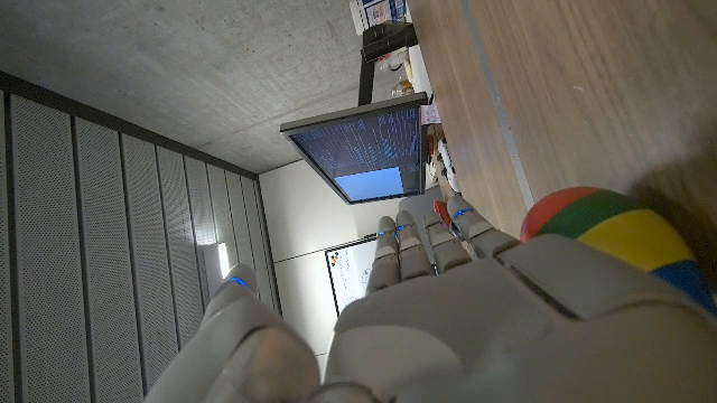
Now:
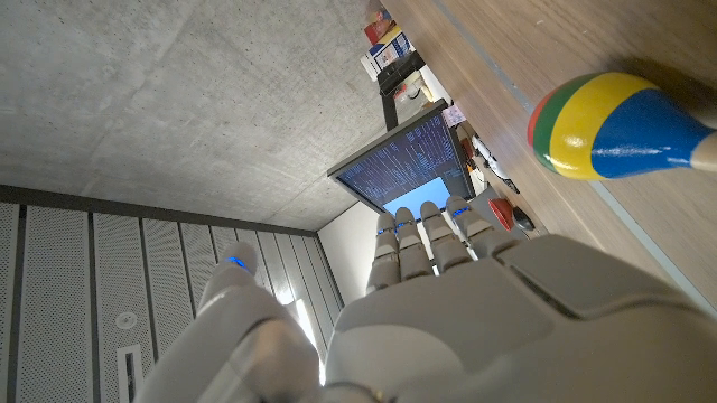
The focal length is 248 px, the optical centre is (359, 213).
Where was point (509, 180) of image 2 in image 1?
[459, 193]
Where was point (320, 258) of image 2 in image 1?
[256, 202]
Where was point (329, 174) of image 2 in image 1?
[283, 128]
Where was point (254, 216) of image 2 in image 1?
[185, 138]
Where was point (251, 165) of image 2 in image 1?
[189, 76]
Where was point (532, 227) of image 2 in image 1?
hidden
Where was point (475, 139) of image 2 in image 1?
[441, 144]
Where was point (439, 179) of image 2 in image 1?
[396, 169]
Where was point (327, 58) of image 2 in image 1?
out of view
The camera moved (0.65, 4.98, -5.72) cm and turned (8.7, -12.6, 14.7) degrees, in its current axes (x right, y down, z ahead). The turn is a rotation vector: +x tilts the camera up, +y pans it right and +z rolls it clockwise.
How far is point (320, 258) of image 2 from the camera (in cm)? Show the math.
In image 1: (256, 202)
Lens distortion: small
With the camera's turn undone = (256, 202) rotated by (-8.7, 12.6, -14.7) degrees = (319, 258)
Disparity in x = 319 - 320 = -1 px, too small to triangulate
Depth by eye ≈ 268.8 cm
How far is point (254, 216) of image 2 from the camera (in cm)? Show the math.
In image 1: (185, 138)
Lens distortion: small
With the camera's turn undone = (185, 138) rotated by (-8.7, 12.6, -14.7) degrees = (252, 217)
Disparity in x = 252 - 254 = -2 px, too small to triangulate
Depth by eye ≈ 205.9 cm
